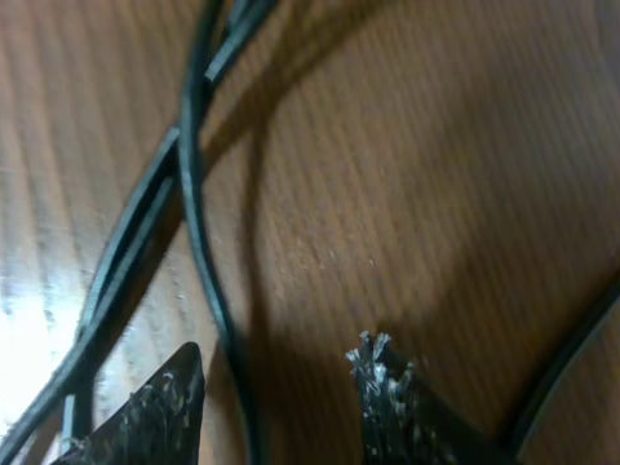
Prompt: Say how far the surface at (429,216) is from the surface at (288,195).
A) 0.074 meters
B) 0.040 meters
Response: B

Prompt: What distance separates the surface at (110,311) from the camera?
A) 0.103 meters
B) 0.069 meters
Response: A

Prompt: Determine whether the surface at (185,203) or the surface at (403,397) is closer to the camera.
A) the surface at (185,203)
B) the surface at (403,397)
Response: B

Prompt: how far away is the surface at (262,56) from the camera in this shot
A) 0.206 meters
B) 0.118 meters
Response: B

Prompt: distance from camera to the surface at (429,216)?
A) 0.057 meters
B) 0.083 meters
C) 0.120 meters
Response: C

Prompt: How far into the scene is the surface at (115,48), counting from the camera?
A) 0.053 meters
B) 0.112 meters
C) 0.012 meters
D) 0.025 meters
Response: B

Prompt: Camera-to-surface at (288,195) range?
A) 0.115 meters
B) 0.162 meters
C) 0.228 meters
Response: A

Prompt: Could you work out the distance between the surface at (115,48) and the surface at (403,397)?
A) 0.113 meters
B) 0.069 meters
Response: A

